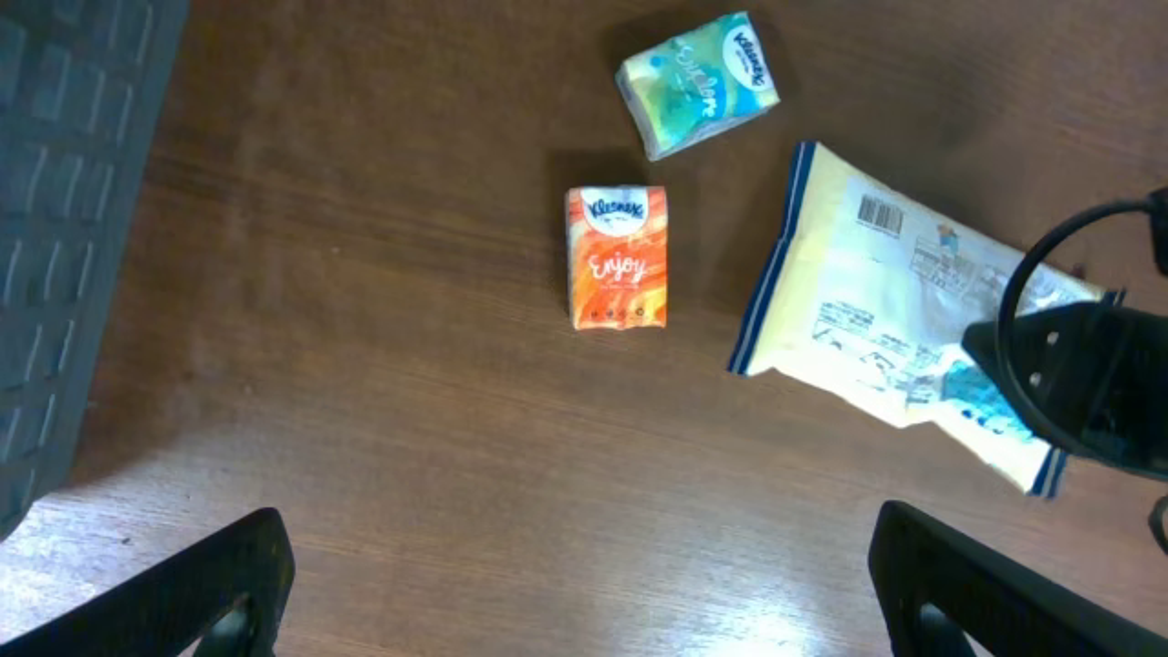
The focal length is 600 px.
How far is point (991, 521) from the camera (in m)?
0.382
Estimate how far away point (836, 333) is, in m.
0.328
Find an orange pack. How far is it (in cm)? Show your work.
Pixel: (617, 218)
Edge pixels: (617, 188), (617, 329)
Size in the image = 329 - 188 = 141 px
Actual size ≈ 7.3 cm
Depth = focal length × actual size / size in the image = 600 × 7.3 / 141 = 31.1 cm
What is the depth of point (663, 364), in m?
0.348
